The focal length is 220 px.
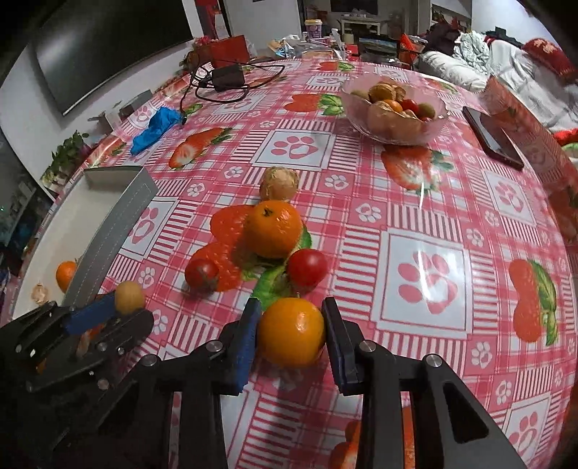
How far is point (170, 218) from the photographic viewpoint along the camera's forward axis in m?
0.181

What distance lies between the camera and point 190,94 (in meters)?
0.396

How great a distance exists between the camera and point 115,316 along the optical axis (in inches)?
4.32

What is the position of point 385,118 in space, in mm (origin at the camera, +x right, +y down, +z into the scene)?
(89, -121, 170)

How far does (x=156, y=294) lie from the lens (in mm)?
144

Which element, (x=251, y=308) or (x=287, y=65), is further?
(x=287, y=65)

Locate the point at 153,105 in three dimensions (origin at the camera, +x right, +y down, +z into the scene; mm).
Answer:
(-309, -318, 353)

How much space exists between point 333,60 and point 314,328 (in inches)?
23.24

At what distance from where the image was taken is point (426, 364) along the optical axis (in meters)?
0.062

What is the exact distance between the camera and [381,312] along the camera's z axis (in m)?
0.121

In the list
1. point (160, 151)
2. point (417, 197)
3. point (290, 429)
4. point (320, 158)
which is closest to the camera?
point (290, 429)

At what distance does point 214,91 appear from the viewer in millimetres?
378

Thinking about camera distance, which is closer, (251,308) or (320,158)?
(251,308)

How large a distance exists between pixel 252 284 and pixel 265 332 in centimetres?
4.8

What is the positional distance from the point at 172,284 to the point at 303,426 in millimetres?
130

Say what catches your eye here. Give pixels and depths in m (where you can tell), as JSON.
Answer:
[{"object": "orange", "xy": [291, 332], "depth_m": 0.093}, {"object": "walnut-like fruit", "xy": [280, 183], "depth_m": 0.155}, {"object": "phone", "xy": [493, 139]}, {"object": "blue cloth", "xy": [157, 128], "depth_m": 0.281}]

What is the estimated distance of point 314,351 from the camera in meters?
0.094

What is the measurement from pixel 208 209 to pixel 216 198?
0.013m
